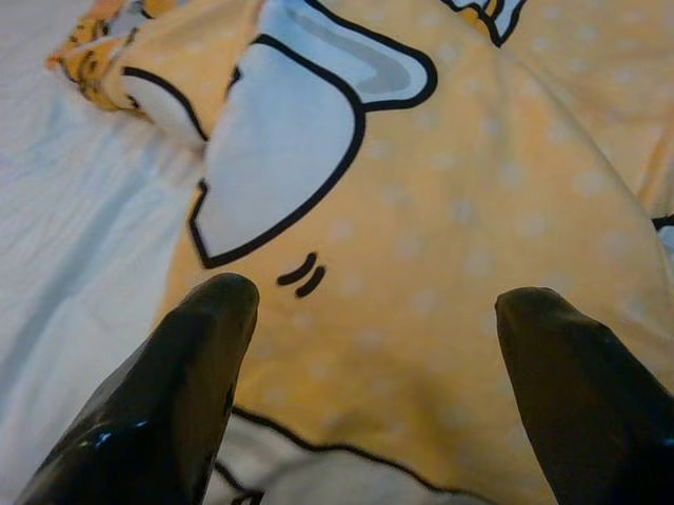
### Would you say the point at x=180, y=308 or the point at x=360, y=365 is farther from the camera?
the point at x=360, y=365

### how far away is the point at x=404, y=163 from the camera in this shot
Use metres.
~0.185 m

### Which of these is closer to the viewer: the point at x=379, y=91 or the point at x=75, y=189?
the point at x=379, y=91

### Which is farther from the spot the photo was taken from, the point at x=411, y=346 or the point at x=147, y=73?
the point at x=147, y=73

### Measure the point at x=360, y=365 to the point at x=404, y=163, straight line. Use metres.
~0.089 m

